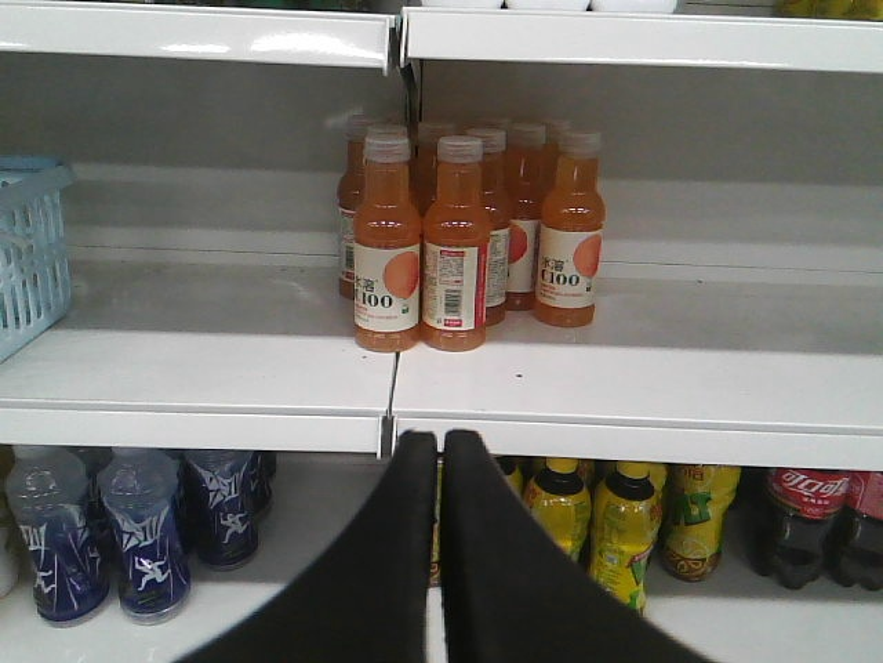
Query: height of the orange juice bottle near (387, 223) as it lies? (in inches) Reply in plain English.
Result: It stands 7.4 in high.
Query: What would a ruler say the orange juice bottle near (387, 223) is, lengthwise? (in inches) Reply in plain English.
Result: About 7.7 in, I think.
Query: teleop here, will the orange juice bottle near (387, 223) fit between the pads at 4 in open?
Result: Yes.
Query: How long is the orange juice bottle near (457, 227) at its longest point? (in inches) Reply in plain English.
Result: It measures roughly 7.7 in.
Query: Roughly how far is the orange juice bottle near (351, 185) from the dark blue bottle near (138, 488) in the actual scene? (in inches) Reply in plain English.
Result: About 14.2 in, straight-line.
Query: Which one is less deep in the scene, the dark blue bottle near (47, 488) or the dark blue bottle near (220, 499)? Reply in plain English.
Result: The dark blue bottle near (47, 488) is closer to the camera.
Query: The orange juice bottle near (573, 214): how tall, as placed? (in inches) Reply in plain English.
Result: It's 7.3 in tall.
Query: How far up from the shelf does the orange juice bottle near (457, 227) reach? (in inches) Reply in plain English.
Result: Its top is 7.4 in up.
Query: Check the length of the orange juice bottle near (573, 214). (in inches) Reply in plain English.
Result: Probably 7.7 in.
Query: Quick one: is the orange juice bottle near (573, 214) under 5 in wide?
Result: Yes.
